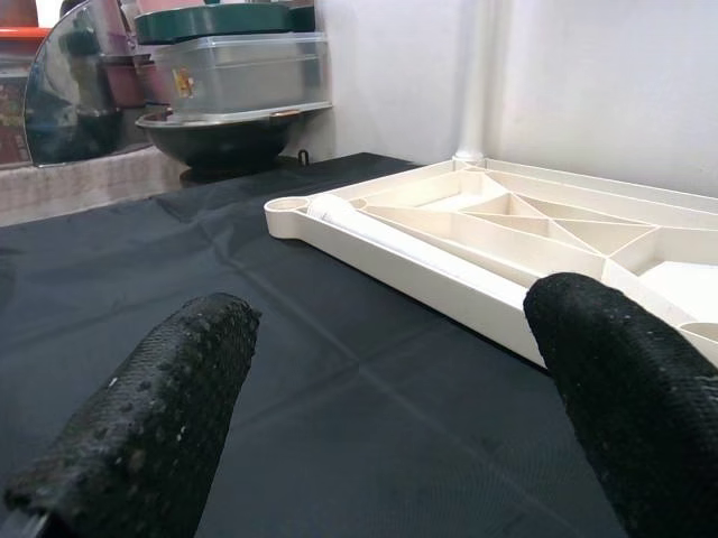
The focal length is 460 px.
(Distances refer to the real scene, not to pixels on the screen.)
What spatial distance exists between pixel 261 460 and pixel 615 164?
0.576 m

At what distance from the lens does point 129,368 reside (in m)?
0.067

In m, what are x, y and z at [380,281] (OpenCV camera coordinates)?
(0.018, 0.016, 0.436)

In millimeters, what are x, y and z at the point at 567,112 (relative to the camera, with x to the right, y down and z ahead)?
(284, -212, 623)

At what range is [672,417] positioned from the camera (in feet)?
0.203

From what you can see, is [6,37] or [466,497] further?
[6,37]

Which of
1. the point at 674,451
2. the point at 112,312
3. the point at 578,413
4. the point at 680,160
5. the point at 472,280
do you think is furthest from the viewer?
the point at 680,160

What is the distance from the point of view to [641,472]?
69mm

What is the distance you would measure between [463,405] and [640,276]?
0.241 metres

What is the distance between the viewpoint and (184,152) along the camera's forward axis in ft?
3.018

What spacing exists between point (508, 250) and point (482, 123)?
0.350 meters

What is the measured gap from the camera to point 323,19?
0.926m

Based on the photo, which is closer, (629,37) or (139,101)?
(629,37)

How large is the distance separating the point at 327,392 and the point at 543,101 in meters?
0.551

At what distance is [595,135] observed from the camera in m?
0.603

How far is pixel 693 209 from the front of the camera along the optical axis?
515 mm

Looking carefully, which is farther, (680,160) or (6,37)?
(6,37)

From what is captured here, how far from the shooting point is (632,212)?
51.4cm

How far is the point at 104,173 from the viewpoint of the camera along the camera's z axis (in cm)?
107.0

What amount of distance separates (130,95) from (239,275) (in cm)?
94.4

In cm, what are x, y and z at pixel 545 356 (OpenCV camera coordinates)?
(3.9, 1.9, 9.5)

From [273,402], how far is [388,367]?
82 mm

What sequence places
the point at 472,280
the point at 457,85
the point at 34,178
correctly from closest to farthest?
the point at 472,280
the point at 457,85
the point at 34,178
